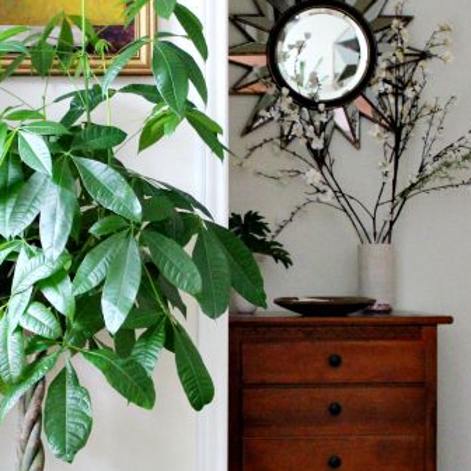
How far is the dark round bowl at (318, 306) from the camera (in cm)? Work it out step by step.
Opposite edges: (275, 305), (373, 305)
Real size ≈ 30.3 cm
Size in pixels = 373 − 275 = 98 px
Focal length ≈ 1240 px
Depth = focal length × real size / size in pixels = 1240 × 30.3 / 98 = 383.4 cm
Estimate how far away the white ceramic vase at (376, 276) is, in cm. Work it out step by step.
Opposite edges: (376, 243), (376, 310)
Real size ≈ 22.1 cm
Size in pixels = 310 − 243 = 67 px
Depth = focal length × real size / size in pixels = 1240 × 22.1 / 67 = 409.0 cm
